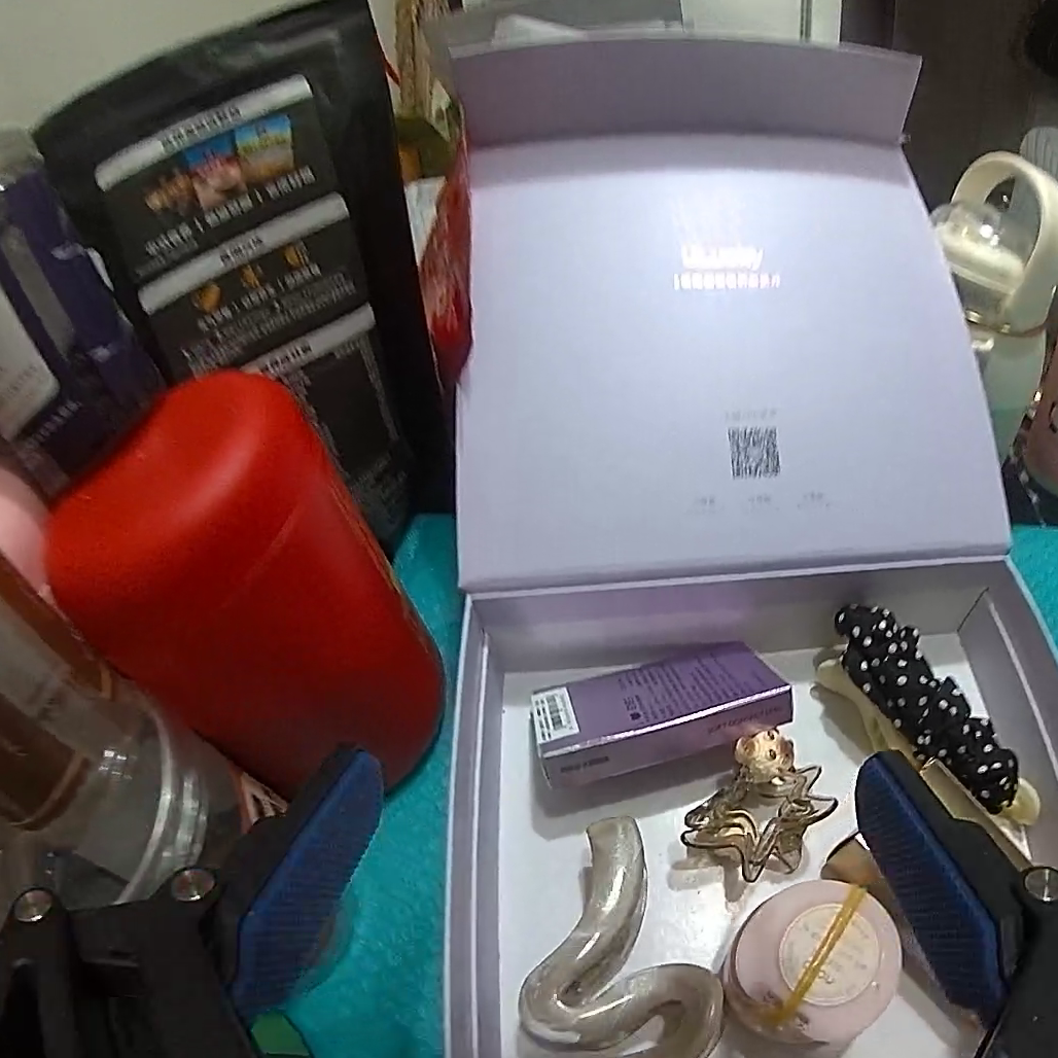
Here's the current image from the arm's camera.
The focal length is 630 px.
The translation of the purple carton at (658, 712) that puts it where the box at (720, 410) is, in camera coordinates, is 0.025 m to the right, 0.110 m up and 0.017 m forward.
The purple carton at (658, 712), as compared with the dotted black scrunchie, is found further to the left in the image.
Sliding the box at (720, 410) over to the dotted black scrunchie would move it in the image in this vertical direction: down.
